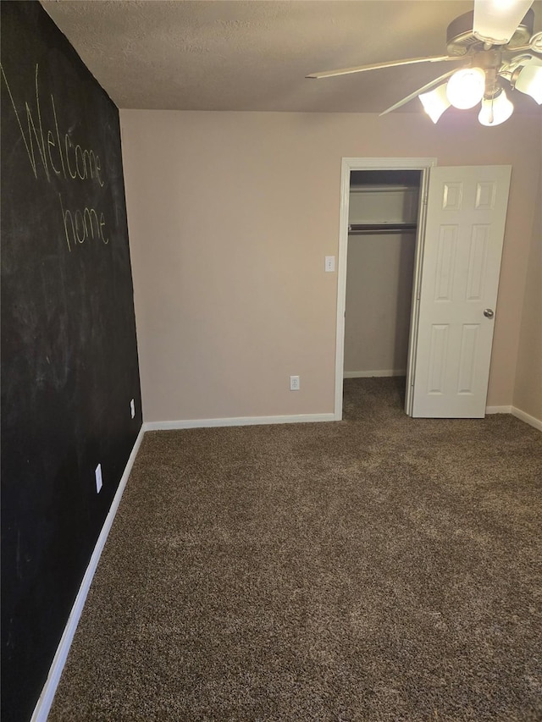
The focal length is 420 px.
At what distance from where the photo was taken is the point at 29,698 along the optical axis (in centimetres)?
129

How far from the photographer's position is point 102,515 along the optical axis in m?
2.21

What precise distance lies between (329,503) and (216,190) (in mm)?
2355

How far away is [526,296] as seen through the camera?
3.54 meters

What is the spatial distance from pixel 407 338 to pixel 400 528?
2.99 metres

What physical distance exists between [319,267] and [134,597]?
2.55 m

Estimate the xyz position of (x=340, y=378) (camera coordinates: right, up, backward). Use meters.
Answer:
(0.59, -0.15, -3.62)

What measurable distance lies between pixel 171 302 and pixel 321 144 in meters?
1.66

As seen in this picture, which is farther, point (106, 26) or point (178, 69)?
point (178, 69)

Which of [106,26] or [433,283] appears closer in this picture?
[106,26]

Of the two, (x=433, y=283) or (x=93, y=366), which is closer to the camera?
(x=93, y=366)

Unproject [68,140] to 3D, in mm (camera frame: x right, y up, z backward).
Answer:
(-909, 990, -1902)

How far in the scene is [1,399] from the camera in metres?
1.20

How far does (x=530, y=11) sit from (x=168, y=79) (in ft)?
5.93

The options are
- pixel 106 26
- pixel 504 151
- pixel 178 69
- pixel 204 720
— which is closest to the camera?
pixel 204 720

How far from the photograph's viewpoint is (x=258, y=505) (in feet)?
8.15

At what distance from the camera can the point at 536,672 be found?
4.86ft

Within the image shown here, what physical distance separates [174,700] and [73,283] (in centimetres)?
164

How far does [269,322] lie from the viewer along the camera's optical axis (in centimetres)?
346

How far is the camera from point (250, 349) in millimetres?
3498

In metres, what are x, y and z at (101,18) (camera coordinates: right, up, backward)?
(-0.70, 1.41, -1.75)

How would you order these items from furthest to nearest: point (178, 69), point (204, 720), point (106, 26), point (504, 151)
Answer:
point (504, 151)
point (178, 69)
point (106, 26)
point (204, 720)

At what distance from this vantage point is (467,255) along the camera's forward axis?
11.1ft
